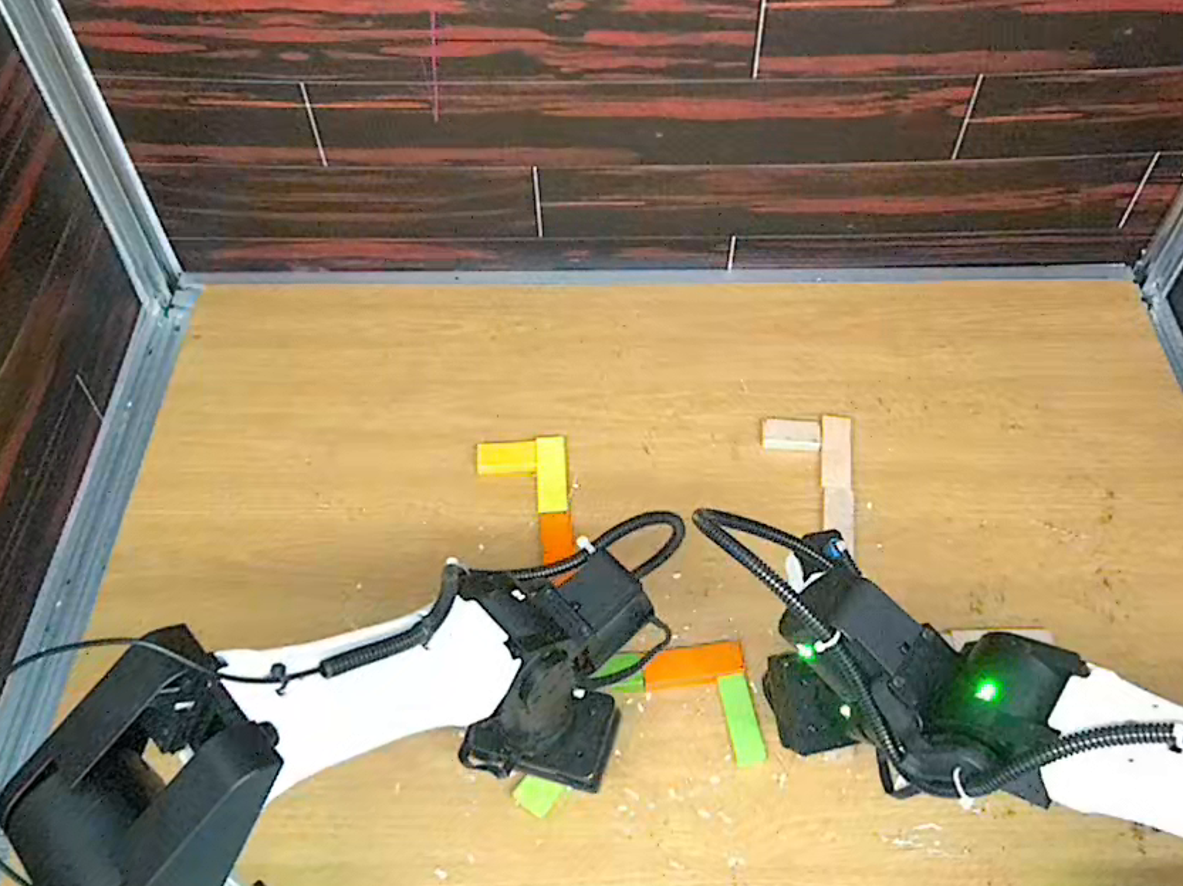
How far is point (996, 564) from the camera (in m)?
1.00
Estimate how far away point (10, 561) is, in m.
0.96
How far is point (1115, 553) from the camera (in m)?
0.99
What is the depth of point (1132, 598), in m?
0.96
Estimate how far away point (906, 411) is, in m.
1.09
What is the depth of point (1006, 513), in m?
1.02
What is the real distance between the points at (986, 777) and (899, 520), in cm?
48.1
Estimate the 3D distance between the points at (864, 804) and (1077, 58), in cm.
72.6
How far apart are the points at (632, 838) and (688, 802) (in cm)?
5.3
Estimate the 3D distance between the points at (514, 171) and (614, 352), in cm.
22.4
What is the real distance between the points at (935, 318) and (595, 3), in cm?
51.4
